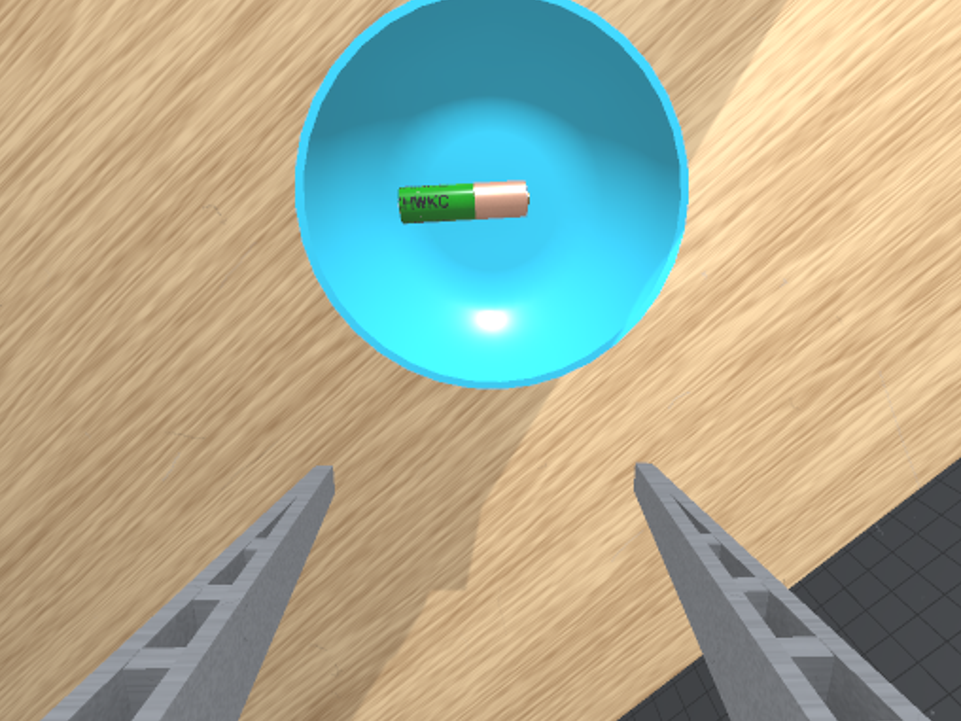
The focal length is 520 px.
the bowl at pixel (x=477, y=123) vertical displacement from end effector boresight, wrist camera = 83 millimeters up
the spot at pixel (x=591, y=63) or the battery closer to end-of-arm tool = the battery
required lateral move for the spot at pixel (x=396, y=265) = left
